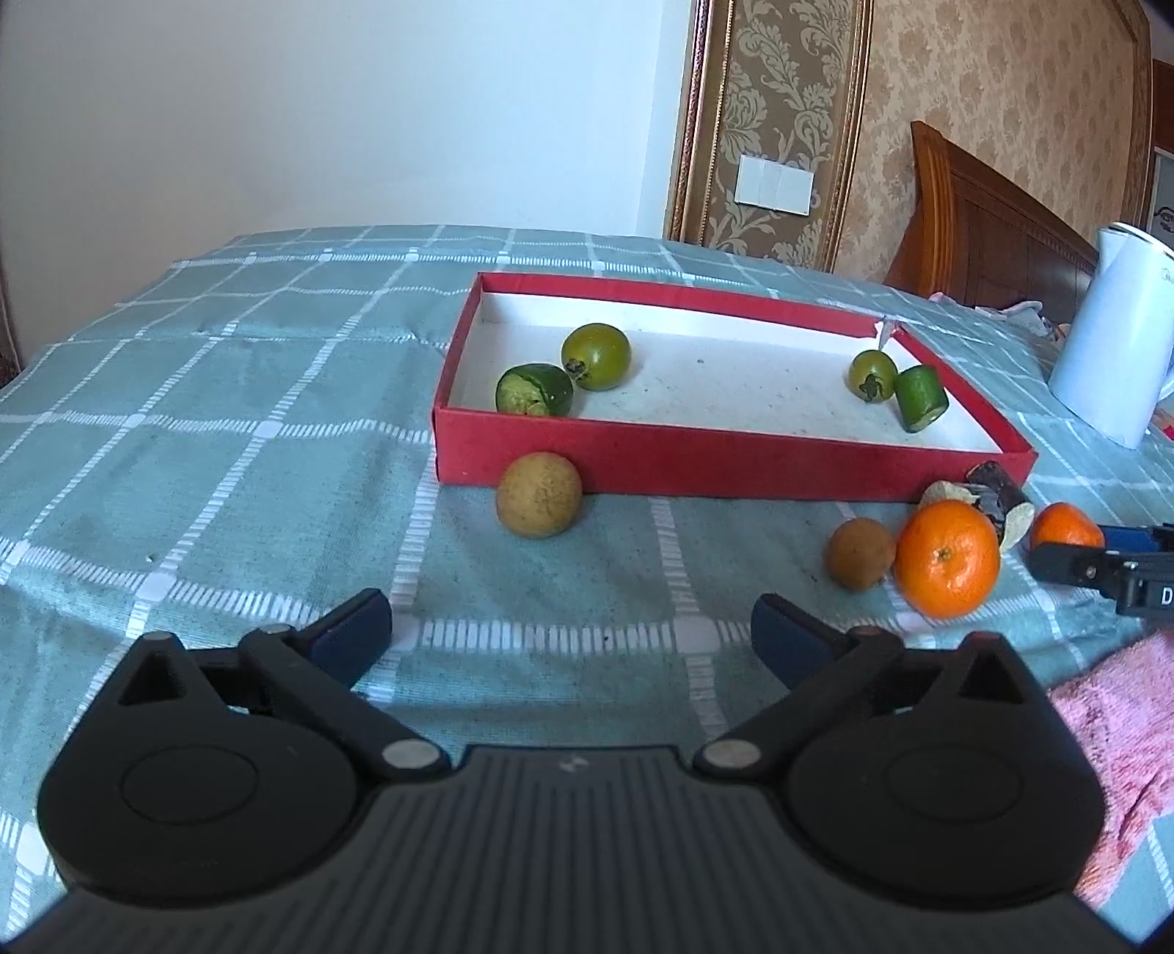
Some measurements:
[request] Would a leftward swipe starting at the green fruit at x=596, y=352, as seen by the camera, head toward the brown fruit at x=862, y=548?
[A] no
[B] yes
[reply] [A] no
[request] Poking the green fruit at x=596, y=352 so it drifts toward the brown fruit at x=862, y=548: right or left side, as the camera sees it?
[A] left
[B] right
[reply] [A] left
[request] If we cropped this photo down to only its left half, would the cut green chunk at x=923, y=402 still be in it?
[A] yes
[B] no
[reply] [B] no
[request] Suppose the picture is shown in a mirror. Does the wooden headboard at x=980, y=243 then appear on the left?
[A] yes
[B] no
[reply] [A] yes
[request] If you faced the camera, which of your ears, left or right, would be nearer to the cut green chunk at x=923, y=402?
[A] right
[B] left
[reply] [B] left
